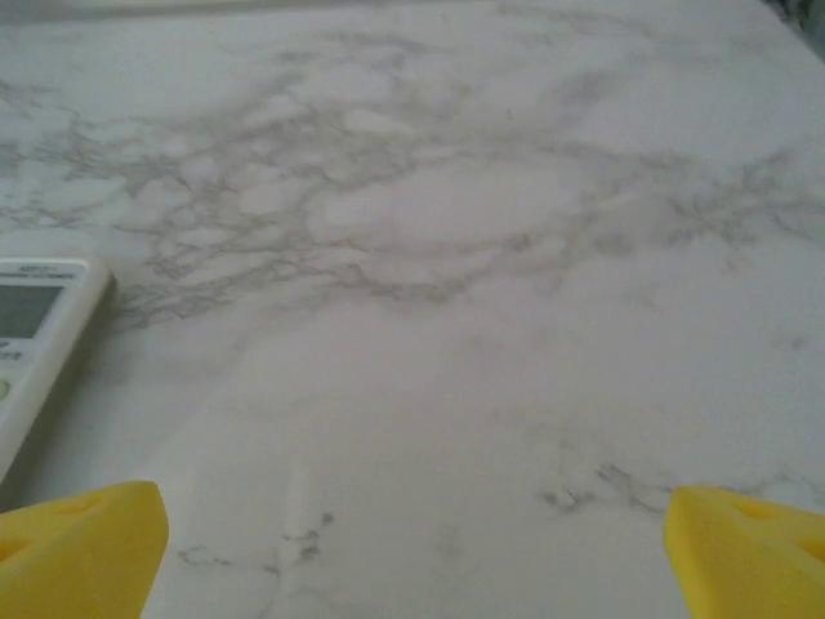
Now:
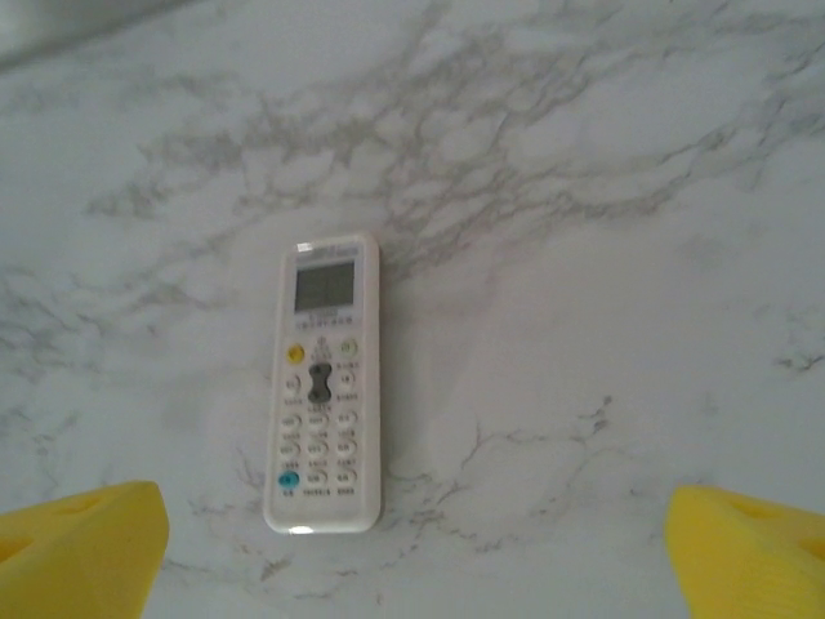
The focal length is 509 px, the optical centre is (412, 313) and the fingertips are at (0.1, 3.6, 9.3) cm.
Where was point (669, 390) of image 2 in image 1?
[406, 516]
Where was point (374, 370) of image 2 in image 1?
[21, 425]
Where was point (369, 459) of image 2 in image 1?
out of view
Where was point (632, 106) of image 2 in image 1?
[448, 195]
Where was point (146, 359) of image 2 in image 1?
out of view
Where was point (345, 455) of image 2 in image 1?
out of view
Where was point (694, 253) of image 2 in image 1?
[474, 351]
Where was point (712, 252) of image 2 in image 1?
[494, 353]
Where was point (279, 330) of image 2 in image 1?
out of view
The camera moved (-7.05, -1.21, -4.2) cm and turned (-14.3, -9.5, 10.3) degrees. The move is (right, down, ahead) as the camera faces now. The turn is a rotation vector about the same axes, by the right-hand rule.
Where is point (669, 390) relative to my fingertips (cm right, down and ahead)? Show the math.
Match in image 1: (406, 516)
Lens distortion: small
Corrected for the turn = (406, 516) rotated by (14.3, 9.5, -10.3) degrees = (513, 373)
Shift in x = 513 - 669 = -156 px
Pixels from centre = 513 - 412 = 101 px
Depth = (focal length * move right - pixels from centre * move ahead) / shift = (509 * (-7.05) - 101 * (-4.2)) / (-156) = (-3588.45 - (-424.2)) / (-156) = -3164.25 / (-156) = 20.3 cm
Right of the camera ~ 10.4 cm
Down from the camera ~ 3.1 cm
Offset = (right, down, depth) - fingertips = (10.4, 3.1, 20.3) - (0.1, 3.6, 9.3) = (10.3, -0.5, 11.0) cm
If I closed now, would that point be between the fingertips? no
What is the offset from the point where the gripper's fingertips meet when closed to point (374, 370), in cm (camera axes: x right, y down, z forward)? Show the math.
Match in image 1: (21, 425)
Lens distortion: small
Corrected for the turn = (21, 425) rotated by (14.3, 9.5, -10.3) degrees = (163, 344)
Shift in x = 163 - 374 = -211 px
Pixels from centre = 163 - 412 = -249 px
Depth = (focal length * move right - pixels from centre * move ahead) / shift = (509 * (-7.05) - (-249) * (-4.2)) / (-211) = (-3588.45 - 1045.8) / (-211) = -4634.25 / (-211) = 22.0 cm
Right of the camera = (x - centre x) * depth / focal length = (374 - 412) * 22.0 / 509 = -1.6 cm
Down from the camera = (y - centre y) * depth / focal length = (370 - 313) * 22.0 / 509 = 2.5 cm
Offset = (right, down, depth) - fingertips = (-1.6, 2.5, 22.0) - (0.1, 3.6, 9.3) = (-1.7, -1.1, 12.7) cm
If I closed now, would that point be between the fingertips? no
